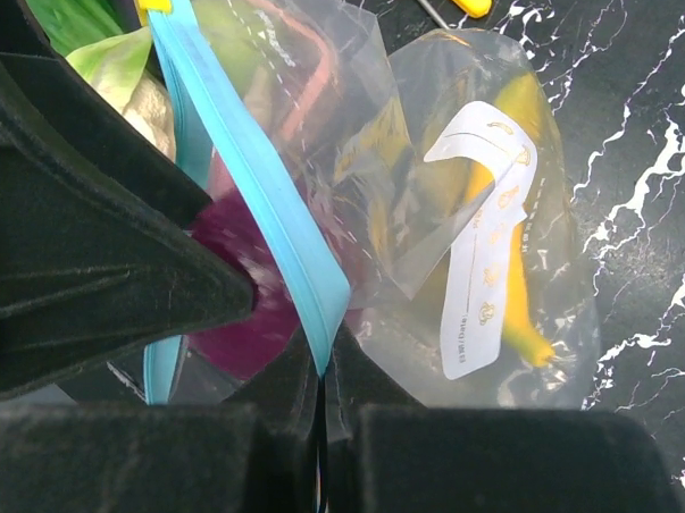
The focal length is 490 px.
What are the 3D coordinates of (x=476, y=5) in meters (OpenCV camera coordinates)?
(0.095, -0.178, 0.350)

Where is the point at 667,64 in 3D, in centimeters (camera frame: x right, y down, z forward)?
(21.8, -13.0, 33.4)

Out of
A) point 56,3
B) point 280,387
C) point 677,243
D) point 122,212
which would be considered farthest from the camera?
point 56,3

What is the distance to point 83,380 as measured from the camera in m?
0.466

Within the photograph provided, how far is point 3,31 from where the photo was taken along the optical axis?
14.0cm

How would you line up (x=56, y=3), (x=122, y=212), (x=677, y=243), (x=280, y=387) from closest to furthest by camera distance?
1. (x=280, y=387)
2. (x=122, y=212)
3. (x=677, y=243)
4. (x=56, y=3)

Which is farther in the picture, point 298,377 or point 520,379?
point 520,379

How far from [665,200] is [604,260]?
0.055 metres

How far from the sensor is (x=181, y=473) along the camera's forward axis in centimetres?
3.1

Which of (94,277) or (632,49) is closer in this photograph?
(94,277)

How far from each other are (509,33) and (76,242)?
1.127 ft

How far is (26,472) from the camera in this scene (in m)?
0.031

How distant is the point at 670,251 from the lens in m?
0.340

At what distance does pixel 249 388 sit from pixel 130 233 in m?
0.055

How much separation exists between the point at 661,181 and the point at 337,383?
338 mm

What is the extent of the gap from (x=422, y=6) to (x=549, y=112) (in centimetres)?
12.4

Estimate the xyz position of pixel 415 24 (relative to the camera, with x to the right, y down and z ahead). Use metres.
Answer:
(0.055, -0.176, 0.373)

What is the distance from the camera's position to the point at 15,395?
0.116 meters

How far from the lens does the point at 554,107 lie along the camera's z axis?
1.158ft

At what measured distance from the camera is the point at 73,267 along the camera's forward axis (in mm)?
116

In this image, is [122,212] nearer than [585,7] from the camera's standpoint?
Yes

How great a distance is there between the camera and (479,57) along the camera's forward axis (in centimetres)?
35.5

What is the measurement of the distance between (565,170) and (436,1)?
157 millimetres
